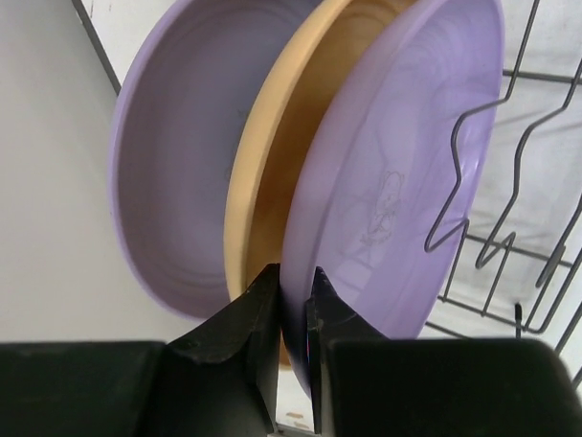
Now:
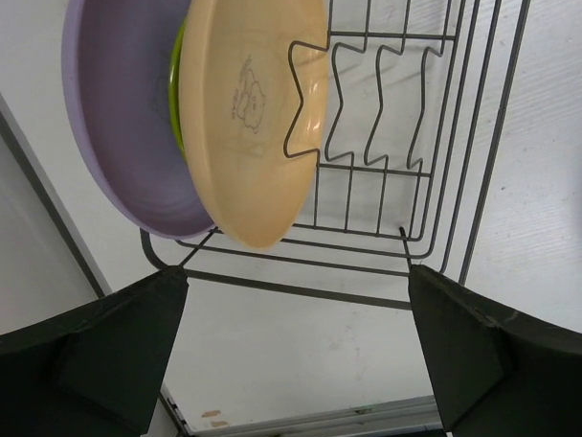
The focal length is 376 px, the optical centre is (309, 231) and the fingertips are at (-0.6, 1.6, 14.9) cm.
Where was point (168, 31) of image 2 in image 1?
[251, 87]
